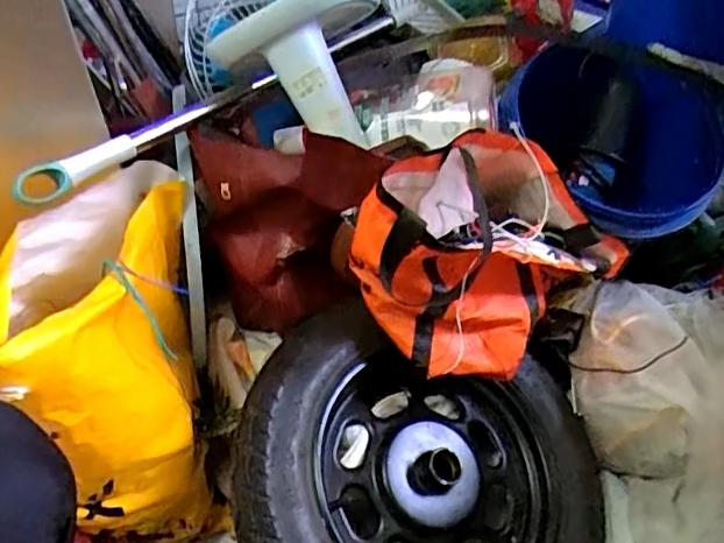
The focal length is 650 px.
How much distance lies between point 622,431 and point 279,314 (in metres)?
0.390

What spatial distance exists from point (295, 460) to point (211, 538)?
238mm

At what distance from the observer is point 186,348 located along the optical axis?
0.732 meters

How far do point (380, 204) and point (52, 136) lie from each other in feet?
1.027

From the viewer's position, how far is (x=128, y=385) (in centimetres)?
55.6

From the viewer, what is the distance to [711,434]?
705 millimetres

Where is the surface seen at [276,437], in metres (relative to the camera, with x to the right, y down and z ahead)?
(-0.077, 0.148, 0.586)

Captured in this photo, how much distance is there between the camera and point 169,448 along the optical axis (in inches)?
24.56

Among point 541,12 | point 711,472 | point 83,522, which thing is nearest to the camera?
point 83,522

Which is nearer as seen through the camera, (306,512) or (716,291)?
(306,512)

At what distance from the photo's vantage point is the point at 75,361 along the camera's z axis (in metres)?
0.485

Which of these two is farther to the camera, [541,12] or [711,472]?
[541,12]

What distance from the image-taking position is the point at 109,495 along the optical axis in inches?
24.12

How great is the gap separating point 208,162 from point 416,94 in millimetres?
242

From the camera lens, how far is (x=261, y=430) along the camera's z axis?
0.597 meters

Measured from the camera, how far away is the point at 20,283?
23.49 inches

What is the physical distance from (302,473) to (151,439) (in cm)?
14.2

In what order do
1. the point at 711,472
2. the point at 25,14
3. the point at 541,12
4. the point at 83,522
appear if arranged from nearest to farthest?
the point at 25,14 → the point at 83,522 → the point at 711,472 → the point at 541,12

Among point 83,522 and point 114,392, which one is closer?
point 114,392

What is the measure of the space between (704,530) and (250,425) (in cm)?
50.0

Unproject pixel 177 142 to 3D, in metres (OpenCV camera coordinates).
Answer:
(-0.187, -0.130, 0.663)

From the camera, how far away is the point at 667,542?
0.718 metres

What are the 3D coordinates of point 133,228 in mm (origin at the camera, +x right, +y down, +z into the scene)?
(-207, -38, 592)
